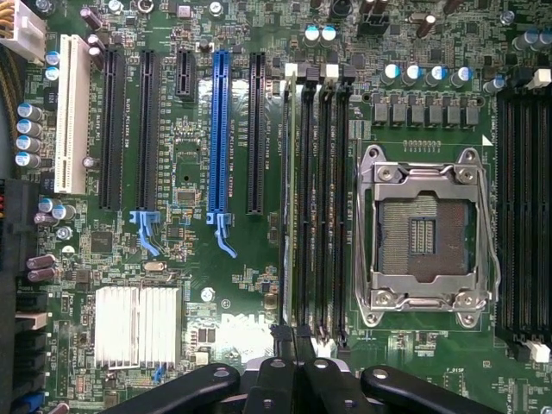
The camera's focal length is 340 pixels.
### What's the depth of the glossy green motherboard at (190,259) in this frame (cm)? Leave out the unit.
19.6

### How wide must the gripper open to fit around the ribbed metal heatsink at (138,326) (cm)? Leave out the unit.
4.6

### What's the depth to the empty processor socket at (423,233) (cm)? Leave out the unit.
19.5

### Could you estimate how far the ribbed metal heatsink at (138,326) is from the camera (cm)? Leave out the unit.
18.6

